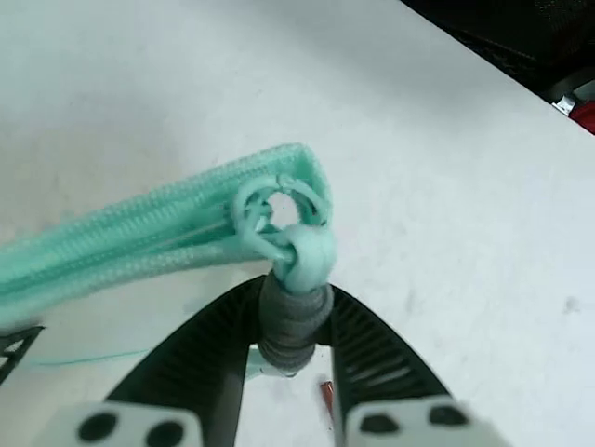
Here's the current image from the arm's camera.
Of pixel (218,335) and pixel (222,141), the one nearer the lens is pixel (218,335).
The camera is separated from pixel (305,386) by 0.289 metres.
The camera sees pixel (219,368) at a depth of 0.092 metres.
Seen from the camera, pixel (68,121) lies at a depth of 0.314 metres.
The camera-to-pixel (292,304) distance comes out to 0.112 metres.
